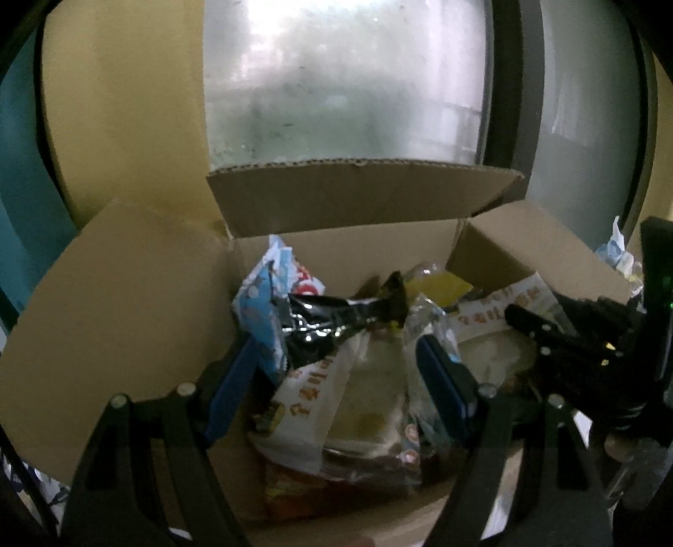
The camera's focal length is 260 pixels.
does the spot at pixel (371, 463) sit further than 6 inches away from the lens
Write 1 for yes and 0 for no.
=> 0
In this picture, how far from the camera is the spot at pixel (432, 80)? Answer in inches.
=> 9.2
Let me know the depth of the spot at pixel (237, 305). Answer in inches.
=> 7.6
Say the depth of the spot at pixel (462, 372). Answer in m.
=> 0.080
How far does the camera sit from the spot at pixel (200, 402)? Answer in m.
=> 0.067
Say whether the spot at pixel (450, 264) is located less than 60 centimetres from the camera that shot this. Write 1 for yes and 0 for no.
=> 1
